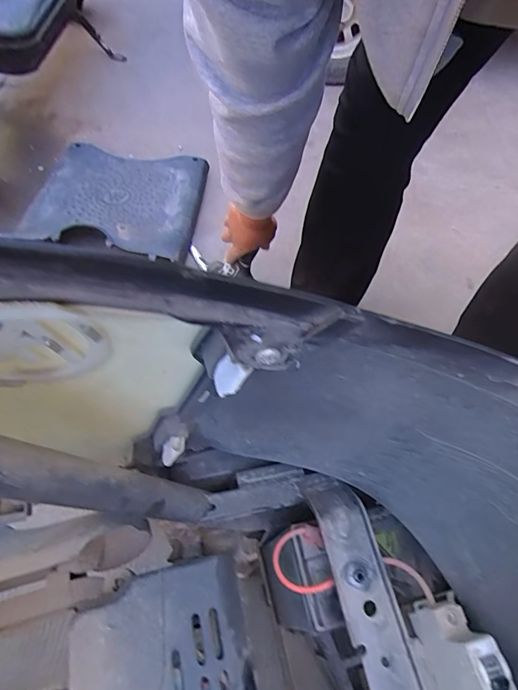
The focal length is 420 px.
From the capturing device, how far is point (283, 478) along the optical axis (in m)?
0.359

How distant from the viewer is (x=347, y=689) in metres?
0.375

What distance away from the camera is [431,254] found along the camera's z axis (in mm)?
1003

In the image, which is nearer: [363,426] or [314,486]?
[363,426]

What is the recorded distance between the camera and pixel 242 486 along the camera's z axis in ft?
1.156

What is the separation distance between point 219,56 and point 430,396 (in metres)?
0.296

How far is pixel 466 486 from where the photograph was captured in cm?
24.3

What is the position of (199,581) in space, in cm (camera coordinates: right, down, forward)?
(-4.2, 16.8, 29.8)

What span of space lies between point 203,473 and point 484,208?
1.072 m

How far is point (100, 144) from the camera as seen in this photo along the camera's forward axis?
3.689ft

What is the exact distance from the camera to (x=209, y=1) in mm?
270

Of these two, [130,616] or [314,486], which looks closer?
[130,616]

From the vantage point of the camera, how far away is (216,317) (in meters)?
0.116

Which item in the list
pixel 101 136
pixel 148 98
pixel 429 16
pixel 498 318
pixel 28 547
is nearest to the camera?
pixel 429 16

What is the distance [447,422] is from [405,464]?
0.058 meters

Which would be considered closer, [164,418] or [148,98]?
[164,418]

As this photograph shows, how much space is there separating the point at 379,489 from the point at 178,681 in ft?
0.585

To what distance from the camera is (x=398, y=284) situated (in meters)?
0.942

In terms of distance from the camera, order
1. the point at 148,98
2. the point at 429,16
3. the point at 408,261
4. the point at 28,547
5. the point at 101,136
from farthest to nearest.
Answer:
1. the point at 148,98
2. the point at 101,136
3. the point at 408,261
4. the point at 28,547
5. the point at 429,16

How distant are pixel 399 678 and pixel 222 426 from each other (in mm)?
199

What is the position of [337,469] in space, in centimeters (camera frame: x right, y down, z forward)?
(5.6, 8.8, 29.9)

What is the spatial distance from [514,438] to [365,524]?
0.155 m

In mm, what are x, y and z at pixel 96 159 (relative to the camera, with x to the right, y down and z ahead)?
(-423, -484, 1075)
